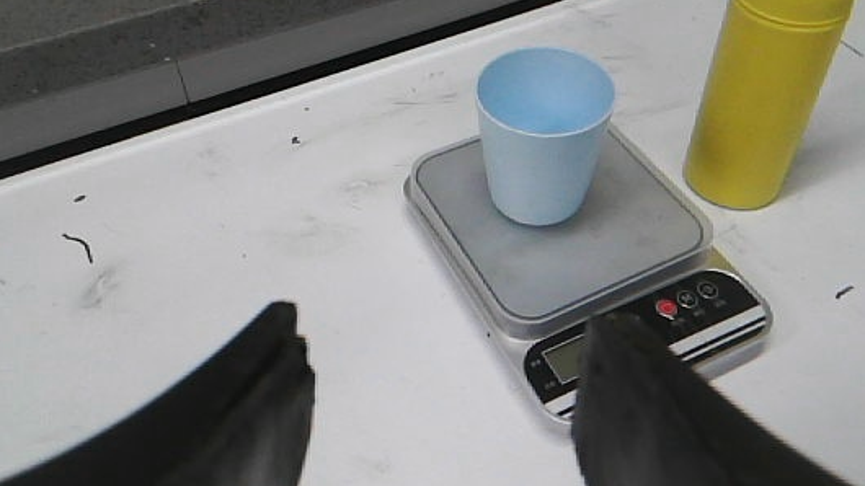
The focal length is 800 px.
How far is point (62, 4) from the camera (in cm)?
52.9
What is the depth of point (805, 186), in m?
0.538
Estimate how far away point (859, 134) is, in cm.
57.4
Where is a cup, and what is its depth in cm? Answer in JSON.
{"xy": [545, 98], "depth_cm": 46.1}
